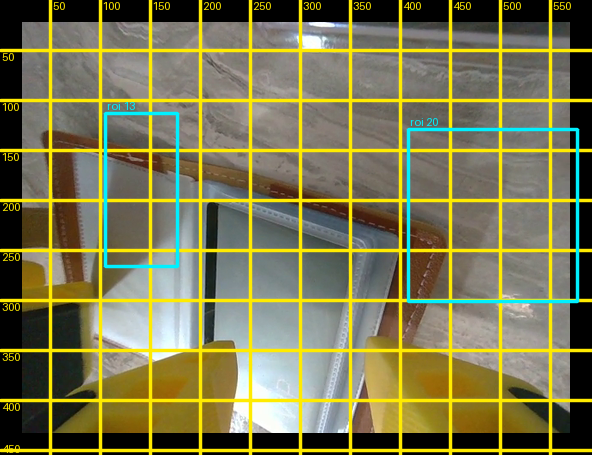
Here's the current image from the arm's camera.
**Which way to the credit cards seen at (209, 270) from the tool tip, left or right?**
left

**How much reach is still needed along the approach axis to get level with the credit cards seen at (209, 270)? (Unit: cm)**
about 3.6 centimetres

